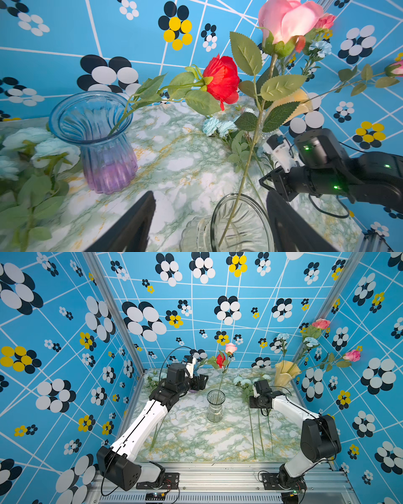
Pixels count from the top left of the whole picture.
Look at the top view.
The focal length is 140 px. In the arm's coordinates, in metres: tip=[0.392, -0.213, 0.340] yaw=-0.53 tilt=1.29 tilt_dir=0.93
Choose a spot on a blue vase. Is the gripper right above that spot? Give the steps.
Blue vase: at (97, 141)
Going straight down, the gripper lands at: (157, 250)
Offset right in the picture ≈ -0.127 m
Offset up in the picture ≈ 0.089 m
Picture right, in the arm's axes = (cos(yaw), sin(yaw)) = (cos(-0.53), sin(-0.53)) = (0.863, -0.506)
Picture up, in the arm's axes = (-sin(yaw), cos(yaw)) = (0.506, 0.863)
Move = offset right × picture right + offset up × picture up = -0.127 × (0.863, -0.506) + 0.089 × (0.506, 0.863) = (-0.065, 0.141) m
New position = tip + move = (0.392, -0.213) + (-0.065, 0.141) = (0.327, -0.072) m
Length of the move = √((-0.065)² + 0.141²) = 0.155 m
Lined up (within 0.02 m)? 0.155 ≥ 0.02, so no
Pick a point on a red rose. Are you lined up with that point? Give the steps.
Red rose: at (222, 83)
Going straight down, the gripper lands at: (157, 250)
Offset right in the picture ≈ 0.025 m
Offset up in the picture ≈ 0.159 m
Picture right, in the arm's axes = (cos(yaw), sin(yaw)) = (cos(-0.53), sin(-0.53)) = (0.863, -0.506)
Picture up, in the arm's axes = (-sin(yaw), cos(yaw)) = (0.506, 0.863)
Move = offset right × picture right + offset up × picture up = 0.025 × (0.863, -0.506) + 0.159 × (0.506, 0.863) = (0.102, 0.125) m
New position = tip + move = (0.392, -0.213) + (0.102, 0.125) = (0.494, -0.088) m
Length of the move = √(0.102² + 0.125²) = 0.161 m
Lined up (within 0.02 m)? 0.161 ≥ 0.02, so no
